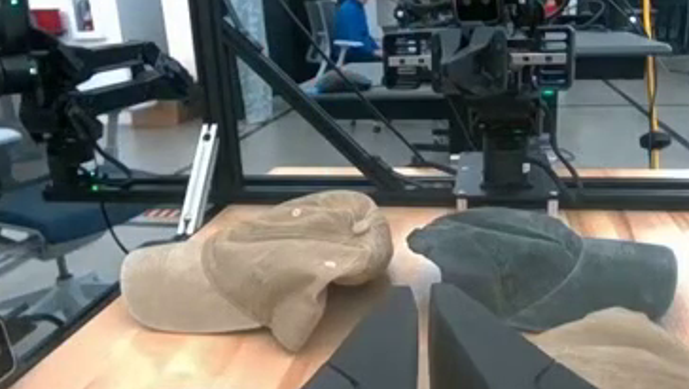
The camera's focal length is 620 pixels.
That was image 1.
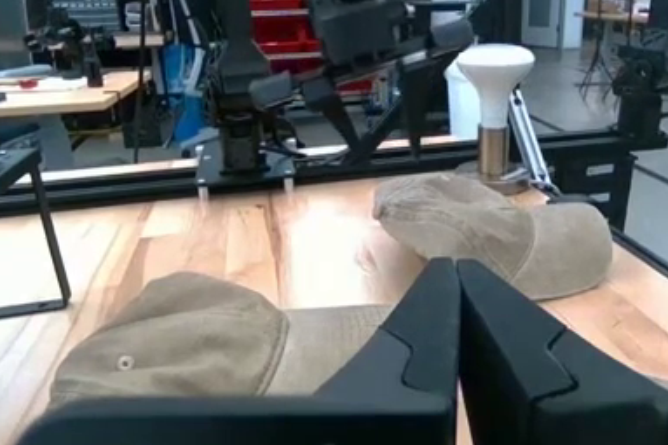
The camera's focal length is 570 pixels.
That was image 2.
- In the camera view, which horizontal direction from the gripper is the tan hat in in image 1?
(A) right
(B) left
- B
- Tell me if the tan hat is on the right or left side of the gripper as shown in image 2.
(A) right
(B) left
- A
